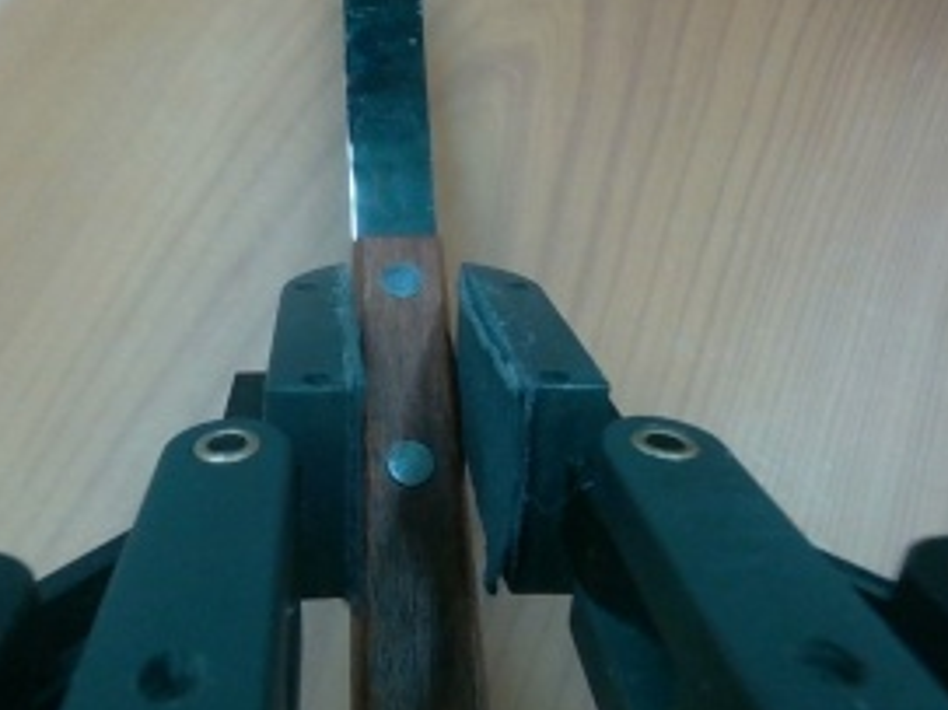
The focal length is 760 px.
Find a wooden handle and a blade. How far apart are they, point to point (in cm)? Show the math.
Wooden handle: pixel (418, 641), depth ≈ 8.2 cm
Blade: pixel (393, 194), depth ≈ 11.3 cm
Difference across the image ≈ 5.6 cm
Depth difference = 11.3 − 8.2 = 3.1 cm
Total distance = √(difference across the image² + depth difference²) = √(5.6² + 3.1²) = 6.4 cm
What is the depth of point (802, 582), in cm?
5.6
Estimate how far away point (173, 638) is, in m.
0.052
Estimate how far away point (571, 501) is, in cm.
7.9
